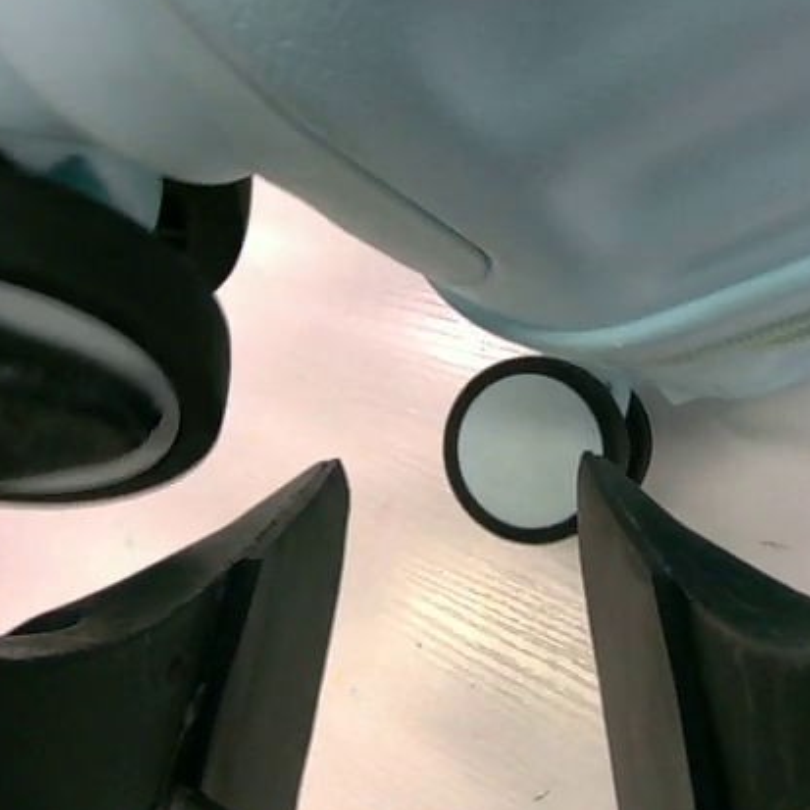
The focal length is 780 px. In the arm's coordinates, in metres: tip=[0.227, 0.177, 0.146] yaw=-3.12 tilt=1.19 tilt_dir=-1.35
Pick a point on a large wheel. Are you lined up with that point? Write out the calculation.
Large wheel: at (36, 369)
Where the gripper would land if lowered straight down: (458, 471)
Gap right in the image ≈ -0.006 m
Gap up in the image ≈ 0.001 m
Image right, in the arm's axes = (cos(yaw), sin(yaw)) = (cos(-3.12), sin(-3.12)) = (-1.000, -0.022)
Image up, in the arm's axes = (-sin(yaw), cos(yaw)) = (0.022, -1.000)
Move = gap right · image right + gap up · image up = -0.006 · (-1.000, -0.022) + 0.001 · (0.022, -1.000) = (0.006, -0.001) m
Goal = tip + move = (0.227, 0.177) + (0.006, -0.001) = (0.233, 0.176) m
Length of the move = √(0.006² + (-0.001)²) = 0.006 m
Lined up (within 0.02 m)? 0.006 < 0.02, so yes
